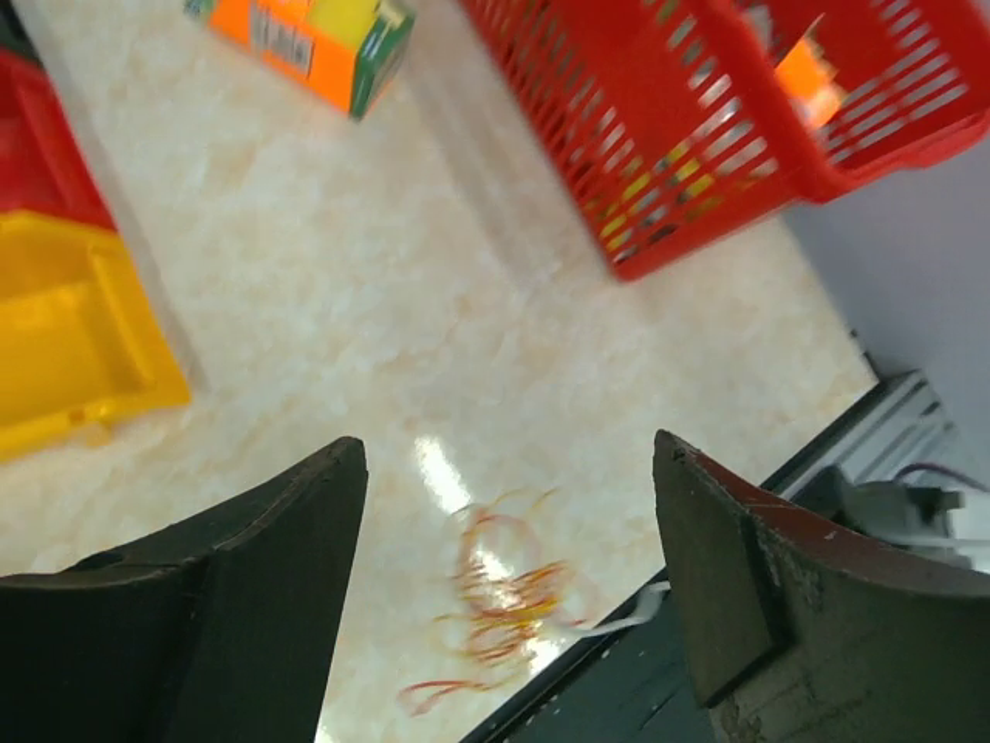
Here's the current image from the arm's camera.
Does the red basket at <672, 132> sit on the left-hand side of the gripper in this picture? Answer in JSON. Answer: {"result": false}
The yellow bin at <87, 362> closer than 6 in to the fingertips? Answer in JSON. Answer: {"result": false}
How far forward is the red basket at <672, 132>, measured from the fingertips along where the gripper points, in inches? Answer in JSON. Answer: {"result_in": 13.2}
